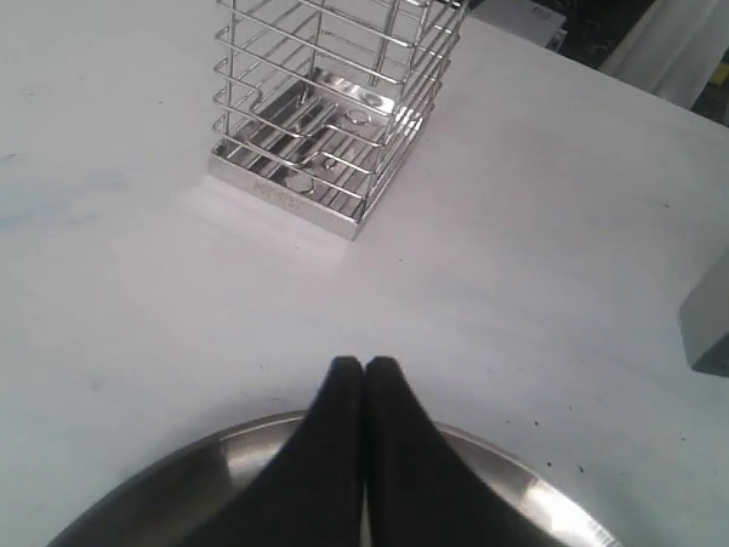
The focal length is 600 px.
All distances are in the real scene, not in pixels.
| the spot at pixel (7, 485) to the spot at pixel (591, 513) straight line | 22.8 cm |
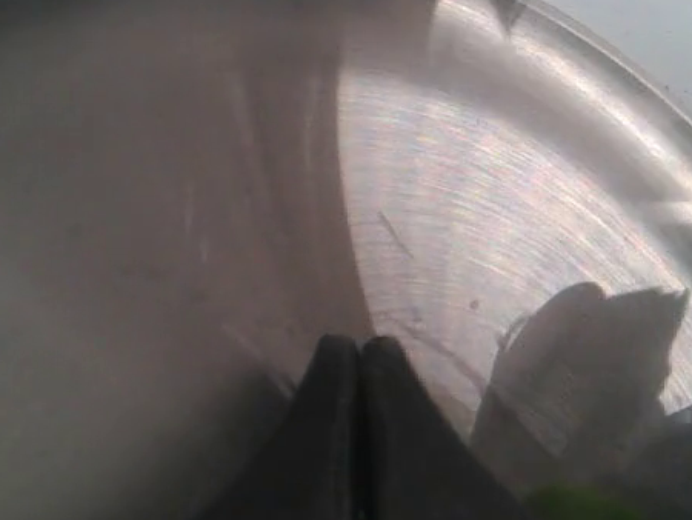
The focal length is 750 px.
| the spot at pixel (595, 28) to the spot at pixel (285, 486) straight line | 16.7 cm |
